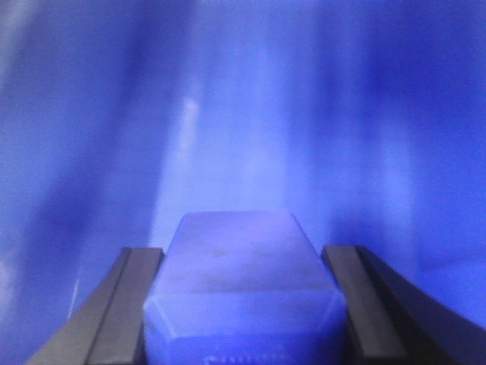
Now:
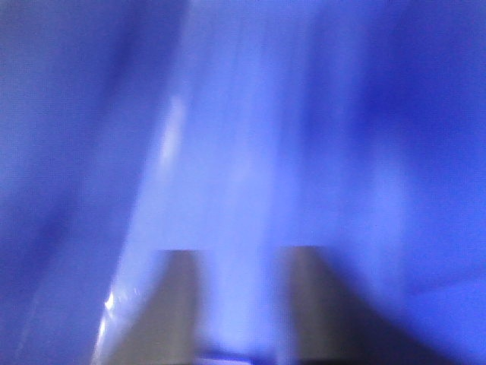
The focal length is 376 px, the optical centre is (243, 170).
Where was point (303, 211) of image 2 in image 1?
[316, 199]
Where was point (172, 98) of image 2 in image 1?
[184, 95]
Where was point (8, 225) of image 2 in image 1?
[44, 231]
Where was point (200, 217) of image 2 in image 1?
[217, 210]
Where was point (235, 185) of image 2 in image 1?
[249, 178]
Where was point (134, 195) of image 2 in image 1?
[154, 193]
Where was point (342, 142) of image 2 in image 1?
[351, 128]
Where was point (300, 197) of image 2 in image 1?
[312, 185]
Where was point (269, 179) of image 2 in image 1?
[282, 169]
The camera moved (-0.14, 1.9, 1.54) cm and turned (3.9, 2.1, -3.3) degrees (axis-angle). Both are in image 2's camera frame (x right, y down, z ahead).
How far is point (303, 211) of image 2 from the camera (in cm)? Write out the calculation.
In image 1: (316, 199)
Lens distortion: small
Corrected for the turn = (316, 199) rotated by (-3.9, -2.1, 3.3) degrees = (300, 228)
Shift in y = 228 - 211 = 17 px
Pixels from centre = 228 - 170 = 58 px
Depth = (focal length × move down - pixels from centre × move ahead) / shift = (376 × 1.9 - 58 × 1.54) / 17 = (714.4 - 89.32) / 17 = 625.08 / 17 = 36.8 cm
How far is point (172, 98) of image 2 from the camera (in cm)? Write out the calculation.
In image 1: (184, 95)
Lens distortion: small
Corrected for the turn = (184, 95) rotated by (-3.9, -2.1, 3.3) degrees = (174, 117)
Shift in y = 117 - 98 = 19 px
Pixels from centre = 117 - 170 = -53 px
Depth = (focal length × move down - pixels from centre × move ahead) / shift = (376 × 1.9 - (-53) × 1.54) / 19 = (714.4 - (-81.62)) / 19 = 796.02 / 19 = 41.9 cm
